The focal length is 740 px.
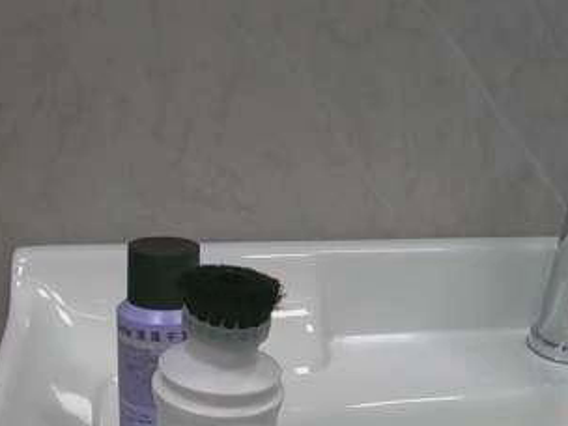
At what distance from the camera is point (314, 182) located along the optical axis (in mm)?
539

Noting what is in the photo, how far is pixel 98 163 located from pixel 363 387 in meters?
0.235

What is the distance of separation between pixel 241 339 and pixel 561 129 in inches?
17.37

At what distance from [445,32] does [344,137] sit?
99 mm

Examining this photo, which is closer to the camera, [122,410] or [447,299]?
[122,410]

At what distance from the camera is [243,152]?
0.522 m

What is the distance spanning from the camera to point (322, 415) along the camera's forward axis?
0.443 metres

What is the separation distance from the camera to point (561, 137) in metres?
0.576

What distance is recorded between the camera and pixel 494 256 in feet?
1.841

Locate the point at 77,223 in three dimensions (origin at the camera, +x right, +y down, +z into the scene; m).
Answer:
(-0.145, 0.007, 0.506)

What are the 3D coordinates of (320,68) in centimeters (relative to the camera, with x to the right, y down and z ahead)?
(2.4, -9.8, 52.0)

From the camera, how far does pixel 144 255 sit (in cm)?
32.3

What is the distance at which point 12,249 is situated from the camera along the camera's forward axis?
1.638 feet

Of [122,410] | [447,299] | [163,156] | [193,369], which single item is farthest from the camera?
[447,299]

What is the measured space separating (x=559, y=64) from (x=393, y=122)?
13.1 cm

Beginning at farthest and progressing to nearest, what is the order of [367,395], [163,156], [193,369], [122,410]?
[163,156] > [367,395] > [122,410] > [193,369]

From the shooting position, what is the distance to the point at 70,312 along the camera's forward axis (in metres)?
0.471

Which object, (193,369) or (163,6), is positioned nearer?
(193,369)

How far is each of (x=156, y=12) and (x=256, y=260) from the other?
17.8cm

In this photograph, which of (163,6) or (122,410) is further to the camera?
(163,6)

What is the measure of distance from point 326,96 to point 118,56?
0.473 ft

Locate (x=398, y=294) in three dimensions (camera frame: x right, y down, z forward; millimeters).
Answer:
(84, 61, 544)

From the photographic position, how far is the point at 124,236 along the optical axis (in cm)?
51.5
